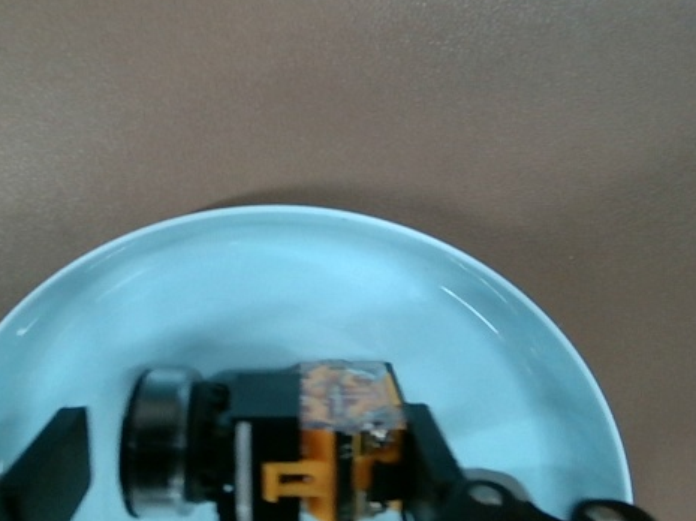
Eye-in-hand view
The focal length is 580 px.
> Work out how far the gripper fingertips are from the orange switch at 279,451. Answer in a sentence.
The distance from the fingertips to the orange switch at 279,451 is 3.5 centimeters.
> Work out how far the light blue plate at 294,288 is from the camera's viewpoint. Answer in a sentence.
From the lens, the light blue plate at 294,288 is about 15.9 centimeters away.
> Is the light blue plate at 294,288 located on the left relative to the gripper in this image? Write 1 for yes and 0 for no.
0
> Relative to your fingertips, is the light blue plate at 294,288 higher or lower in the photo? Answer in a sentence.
The light blue plate at 294,288 is higher in the photo.
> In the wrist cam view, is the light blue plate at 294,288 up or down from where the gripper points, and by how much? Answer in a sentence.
The end-effector-frame vertical offset from the gripper line to the light blue plate at 294,288 comes out to 3.9 centimeters up.
